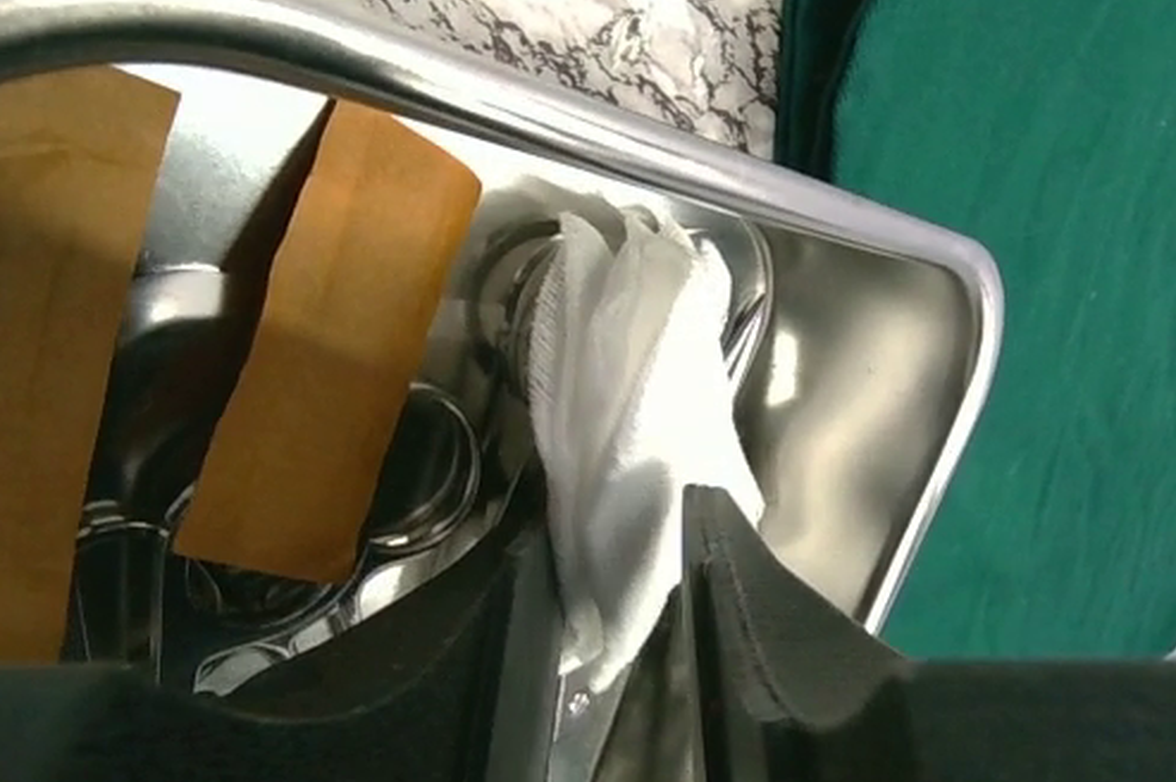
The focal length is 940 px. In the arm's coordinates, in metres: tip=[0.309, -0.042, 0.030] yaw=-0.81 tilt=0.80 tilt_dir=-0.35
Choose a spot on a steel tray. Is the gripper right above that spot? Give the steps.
Steel tray: at (137, 10)
Where the gripper would land: (624, 508)
Offset right in the image ≈ -0.058 m
Offset up in the image ≈ 0.084 m
Image right, in the arm's axes = (cos(yaw), sin(yaw)) = (cos(-0.81), sin(-0.81)) = (0.689, -0.724)
Image up, in the arm's axes = (-sin(yaw), cos(yaw)) = (0.724, 0.689)
Move = offset right × image right + offset up × image up = -0.058 × (0.689, -0.724) + 0.084 × (0.724, 0.689) = (0.021, 0.100) m
Target = tip + move = (0.309, -0.042) + (0.021, 0.100) = (0.330, 0.058) m
Distance to move = √(0.021² + 0.100²) = 0.102 m
Lined up (within 0.02 m)? 0.102 ≥ 0.02, so no
